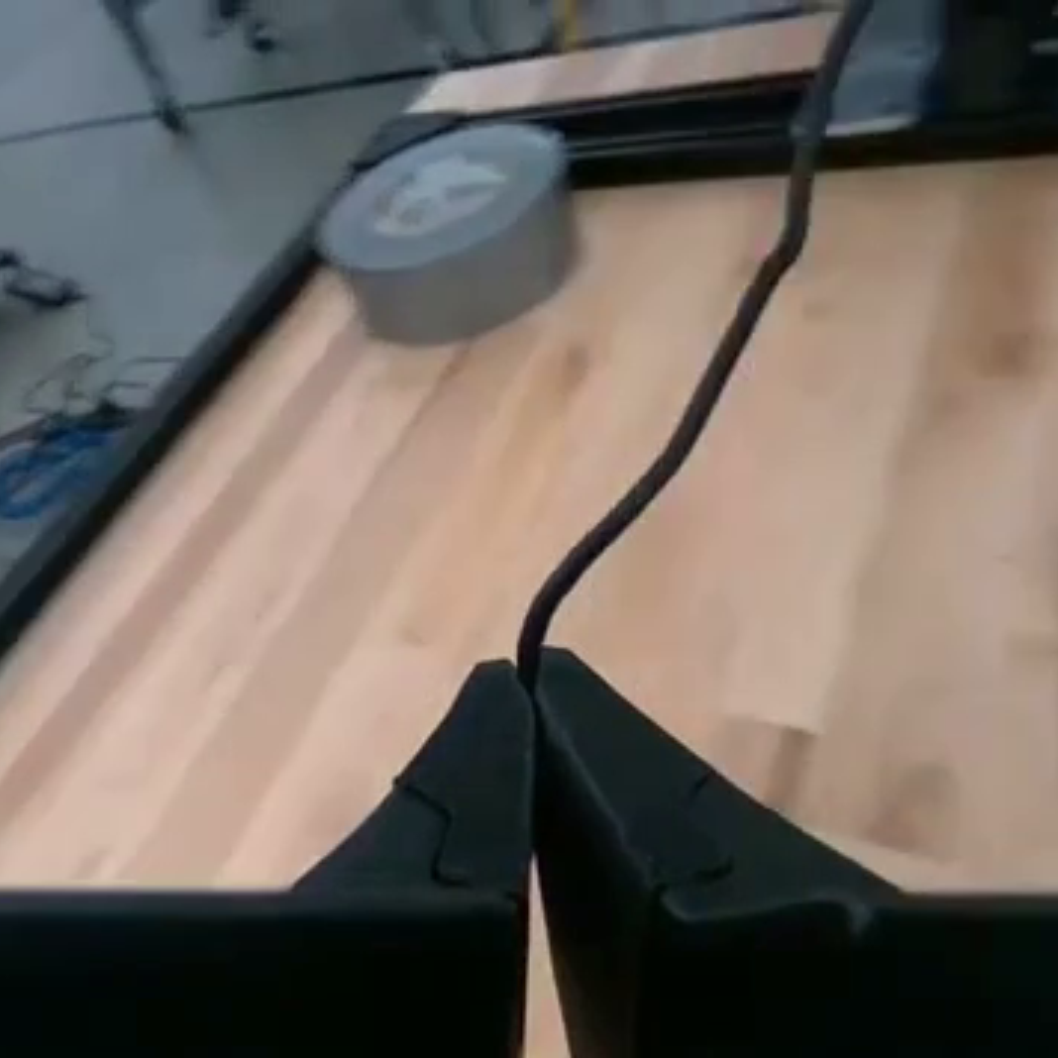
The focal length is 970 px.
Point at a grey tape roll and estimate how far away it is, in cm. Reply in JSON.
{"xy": [444, 236], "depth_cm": 48.7}
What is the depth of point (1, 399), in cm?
229.7
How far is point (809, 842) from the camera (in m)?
0.065
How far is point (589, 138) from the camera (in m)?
0.578
